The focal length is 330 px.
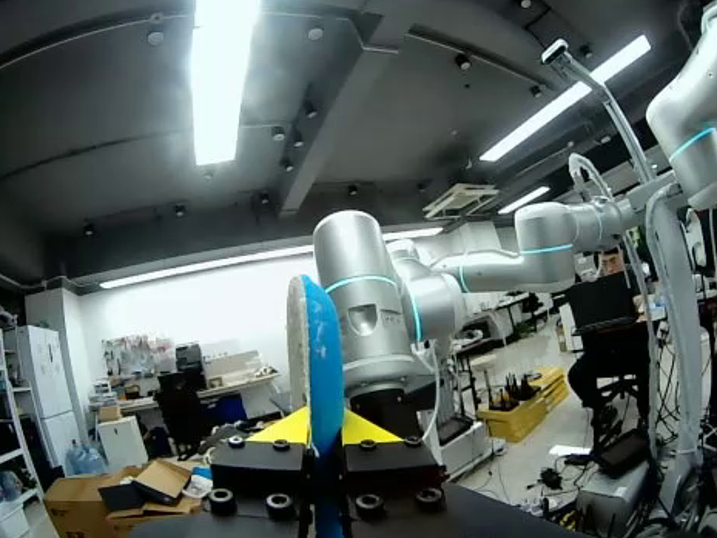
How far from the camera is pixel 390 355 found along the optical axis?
0.321 meters

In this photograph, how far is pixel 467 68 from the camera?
2975 millimetres

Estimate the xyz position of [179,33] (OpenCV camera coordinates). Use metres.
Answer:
(-1.245, -1.794, 1.663)

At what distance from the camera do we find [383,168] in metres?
4.989

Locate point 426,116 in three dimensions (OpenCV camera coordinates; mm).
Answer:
(900, -1964, 3812)

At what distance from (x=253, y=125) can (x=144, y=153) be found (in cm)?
123.9

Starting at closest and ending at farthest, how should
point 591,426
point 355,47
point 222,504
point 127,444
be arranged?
point 222,504
point 591,426
point 355,47
point 127,444

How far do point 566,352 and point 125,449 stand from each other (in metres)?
5.736

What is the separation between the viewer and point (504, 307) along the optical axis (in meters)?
6.354

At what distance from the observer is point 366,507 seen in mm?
60

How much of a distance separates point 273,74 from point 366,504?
10.174 ft

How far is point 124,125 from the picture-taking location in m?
2.294

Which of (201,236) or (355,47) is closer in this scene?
(355,47)

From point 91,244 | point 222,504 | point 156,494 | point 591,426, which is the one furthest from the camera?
point 91,244

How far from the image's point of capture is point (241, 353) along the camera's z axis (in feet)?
14.635

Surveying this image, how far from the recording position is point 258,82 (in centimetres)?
250.8

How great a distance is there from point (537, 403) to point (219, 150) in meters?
2.979

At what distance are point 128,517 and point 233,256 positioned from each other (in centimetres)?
412.9

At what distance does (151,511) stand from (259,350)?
3838 millimetres

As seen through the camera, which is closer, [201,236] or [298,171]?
[298,171]

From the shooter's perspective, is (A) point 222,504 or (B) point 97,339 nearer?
(A) point 222,504

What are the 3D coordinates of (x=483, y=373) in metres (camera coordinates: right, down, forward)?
(1.435, 1.154, 3.364)

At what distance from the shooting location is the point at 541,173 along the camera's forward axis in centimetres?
476.1
